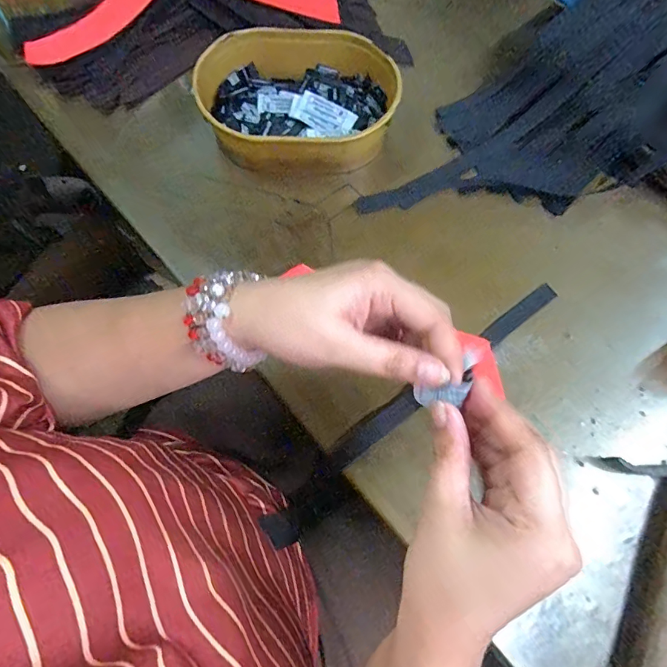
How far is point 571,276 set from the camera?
40.8 cm

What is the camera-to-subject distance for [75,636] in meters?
0.169

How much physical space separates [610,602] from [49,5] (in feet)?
2.470

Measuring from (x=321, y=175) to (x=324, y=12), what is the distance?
200 millimetres

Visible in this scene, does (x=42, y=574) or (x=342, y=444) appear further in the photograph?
(x=342, y=444)

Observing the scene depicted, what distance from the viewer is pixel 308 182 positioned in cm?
42.4

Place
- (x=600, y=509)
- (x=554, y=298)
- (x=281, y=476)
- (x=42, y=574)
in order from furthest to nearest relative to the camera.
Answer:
(x=281, y=476), (x=554, y=298), (x=600, y=509), (x=42, y=574)

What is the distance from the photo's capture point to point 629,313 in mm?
398

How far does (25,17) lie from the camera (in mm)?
440

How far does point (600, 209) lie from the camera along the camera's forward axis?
0.419m

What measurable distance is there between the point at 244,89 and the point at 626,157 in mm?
381

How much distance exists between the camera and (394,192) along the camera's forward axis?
1.388ft

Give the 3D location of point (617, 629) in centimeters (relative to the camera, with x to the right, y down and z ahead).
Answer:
(21.3, 22.3, 32.1)

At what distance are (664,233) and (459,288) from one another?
0.210 meters

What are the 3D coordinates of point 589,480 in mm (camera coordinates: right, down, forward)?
(213, 122, 354)

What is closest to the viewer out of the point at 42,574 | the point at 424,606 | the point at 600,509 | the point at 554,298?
the point at 42,574

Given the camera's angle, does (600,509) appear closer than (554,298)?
Yes

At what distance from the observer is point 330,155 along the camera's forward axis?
0.401 m

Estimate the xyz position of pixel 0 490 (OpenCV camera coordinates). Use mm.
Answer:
(-140, 66, 180)

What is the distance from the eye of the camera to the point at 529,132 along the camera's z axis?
0.429 metres

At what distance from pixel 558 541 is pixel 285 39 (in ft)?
1.479

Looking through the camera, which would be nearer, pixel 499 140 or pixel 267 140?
pixel 267 140

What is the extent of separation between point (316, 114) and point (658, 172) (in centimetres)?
33.3
